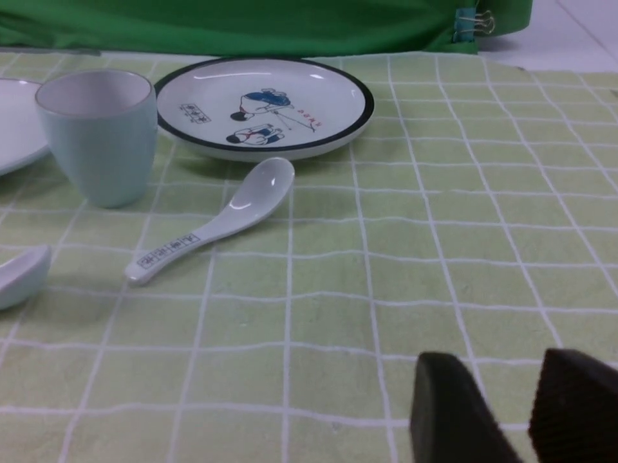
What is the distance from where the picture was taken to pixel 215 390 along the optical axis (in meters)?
0.28

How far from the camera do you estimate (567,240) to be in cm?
38.9

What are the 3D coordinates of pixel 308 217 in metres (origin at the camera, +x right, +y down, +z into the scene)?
(0.000, -0.009, 0.400)

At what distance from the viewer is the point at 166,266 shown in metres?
0.35

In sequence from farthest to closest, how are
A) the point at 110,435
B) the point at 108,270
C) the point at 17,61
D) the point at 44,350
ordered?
the point at 17,61
the point at 108,270
the point at 44,350
the point at 110,435

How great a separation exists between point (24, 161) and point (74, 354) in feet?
0.59

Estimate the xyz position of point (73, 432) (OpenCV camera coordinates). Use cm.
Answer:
(-10.6, 9.0, 25.8)

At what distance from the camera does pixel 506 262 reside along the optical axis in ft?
1.21

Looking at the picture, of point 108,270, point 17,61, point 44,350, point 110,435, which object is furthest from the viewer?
point 17,61

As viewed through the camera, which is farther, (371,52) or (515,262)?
(371,52)

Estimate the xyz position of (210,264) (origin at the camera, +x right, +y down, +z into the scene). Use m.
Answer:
(-0.061, 0.020, 0.356)

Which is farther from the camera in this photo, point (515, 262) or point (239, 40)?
point (239, 40)

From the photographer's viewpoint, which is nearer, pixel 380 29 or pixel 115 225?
pixel 115 225

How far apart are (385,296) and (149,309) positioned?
13.5cm

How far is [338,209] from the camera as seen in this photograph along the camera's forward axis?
40.9cm

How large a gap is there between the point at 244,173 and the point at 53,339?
191 mm

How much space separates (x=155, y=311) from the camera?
1.053 ft

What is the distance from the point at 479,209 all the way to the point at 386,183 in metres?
0.07

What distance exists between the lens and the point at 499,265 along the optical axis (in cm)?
36.7

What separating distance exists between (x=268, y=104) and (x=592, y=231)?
279 mm

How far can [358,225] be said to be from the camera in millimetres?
395

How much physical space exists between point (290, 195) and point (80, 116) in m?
0.15

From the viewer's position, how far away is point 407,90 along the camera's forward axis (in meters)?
0.57
